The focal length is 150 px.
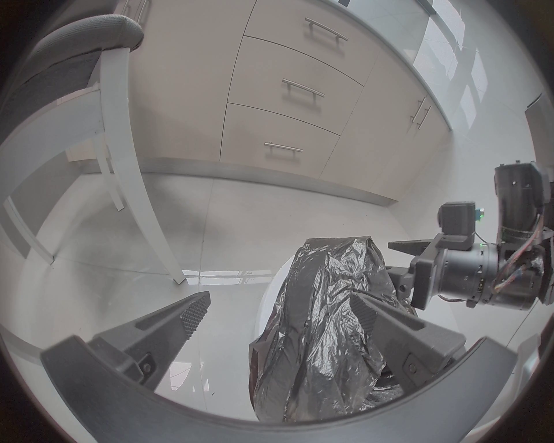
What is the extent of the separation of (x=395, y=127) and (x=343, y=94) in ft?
1.105

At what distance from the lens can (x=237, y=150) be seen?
527mm

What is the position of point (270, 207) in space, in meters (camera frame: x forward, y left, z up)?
(0.623, 0.025, 0.062)

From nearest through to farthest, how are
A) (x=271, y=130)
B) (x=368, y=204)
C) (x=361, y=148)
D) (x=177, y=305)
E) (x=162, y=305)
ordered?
1. (x=177, y=305)
2. (x=162, y=305)
3. (x=271, y=130)
4. (x=361, y=148)
5. (x=368, y=204)

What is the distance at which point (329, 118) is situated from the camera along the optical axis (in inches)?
18.91

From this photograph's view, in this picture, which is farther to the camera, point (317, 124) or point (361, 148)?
point (361, 148)

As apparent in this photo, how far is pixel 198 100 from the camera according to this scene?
0.364 m

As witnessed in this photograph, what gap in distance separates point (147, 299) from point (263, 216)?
453 mm

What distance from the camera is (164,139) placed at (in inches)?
16.59

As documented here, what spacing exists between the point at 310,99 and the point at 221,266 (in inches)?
24.01

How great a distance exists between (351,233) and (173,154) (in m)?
0.842

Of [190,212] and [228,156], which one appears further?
[228,156]

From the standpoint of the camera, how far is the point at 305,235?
567 mm

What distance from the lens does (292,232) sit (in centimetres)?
56.0

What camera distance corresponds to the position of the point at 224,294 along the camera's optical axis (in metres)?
0.338

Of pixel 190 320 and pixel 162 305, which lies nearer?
pixel 190 320

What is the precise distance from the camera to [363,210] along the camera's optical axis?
0.879 meters

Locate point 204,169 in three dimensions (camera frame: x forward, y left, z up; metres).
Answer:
(0.615, 0.327, 0.239)

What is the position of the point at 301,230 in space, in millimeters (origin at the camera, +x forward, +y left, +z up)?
(577, -94, -35)

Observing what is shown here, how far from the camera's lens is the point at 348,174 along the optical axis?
27.55 inches

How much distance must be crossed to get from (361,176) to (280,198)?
1.493 ft

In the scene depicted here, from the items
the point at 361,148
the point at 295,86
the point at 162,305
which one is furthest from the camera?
the point at 361,148

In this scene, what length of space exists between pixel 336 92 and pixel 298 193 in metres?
0.486
